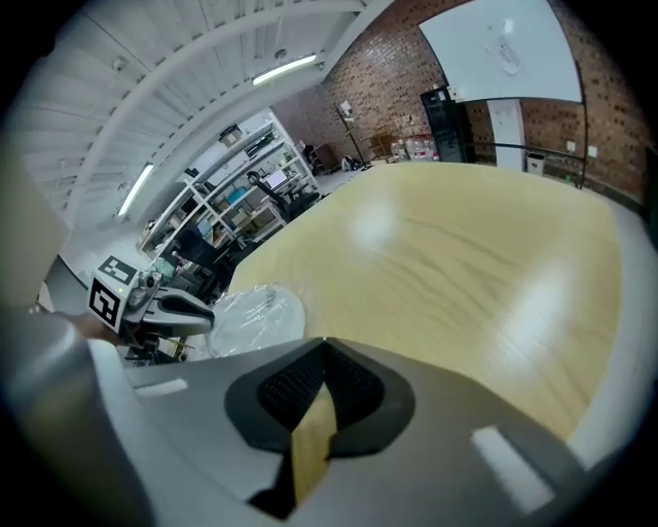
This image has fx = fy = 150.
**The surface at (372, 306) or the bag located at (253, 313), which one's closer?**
It looks like the surface at (372, 306) is nearer.

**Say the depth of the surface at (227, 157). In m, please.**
About 2.342 meters from the camera.

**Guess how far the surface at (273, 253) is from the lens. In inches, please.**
I'd estimate 15.1 inches.

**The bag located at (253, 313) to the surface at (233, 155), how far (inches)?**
The distance is about 141.8 inches.

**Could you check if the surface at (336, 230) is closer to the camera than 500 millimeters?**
yes

